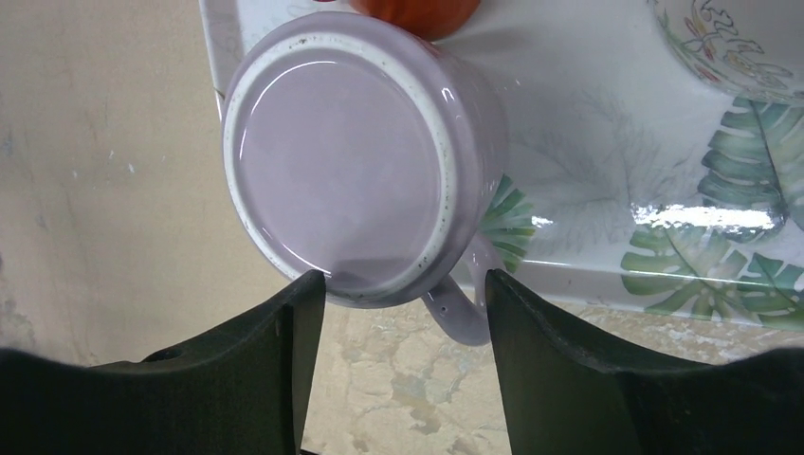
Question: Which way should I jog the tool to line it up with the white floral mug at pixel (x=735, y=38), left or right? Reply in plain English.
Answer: The lateral correction needed for the white floral mug at pixel (x=735, y=38) is to the right.

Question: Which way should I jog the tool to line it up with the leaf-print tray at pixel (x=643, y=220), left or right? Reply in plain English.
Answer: The lateral correction needed for the leaf-print tray at pixel (x=643, y=220) is to the right.

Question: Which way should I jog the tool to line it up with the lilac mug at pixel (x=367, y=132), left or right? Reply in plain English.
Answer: The lateral correction needed for the lilac mug at pixel (x=367, y=132) is to the left.

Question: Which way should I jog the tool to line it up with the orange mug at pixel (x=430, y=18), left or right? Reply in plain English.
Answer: The lateral correction needed for the orange mug at pixel (x=430, y=18) is to the right.

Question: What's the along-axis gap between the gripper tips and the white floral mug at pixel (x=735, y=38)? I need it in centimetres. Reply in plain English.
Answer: Along the gripper's pointing direction, the white floral mug at pixel (x=735, y=38) lies ahead of the fingertips by 2.0 centimetres.

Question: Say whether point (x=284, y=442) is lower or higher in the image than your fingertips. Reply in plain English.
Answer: Point (x=284, y=442) is lower in the image.

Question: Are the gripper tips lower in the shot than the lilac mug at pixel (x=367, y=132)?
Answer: Yes.

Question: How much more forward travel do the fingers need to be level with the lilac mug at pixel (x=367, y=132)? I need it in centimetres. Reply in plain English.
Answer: Ignoring sideways offset, the lilac mug at pixel (x=367, y=132) is ahead of the fingertips along the approach axis by 2.4 centimetres.

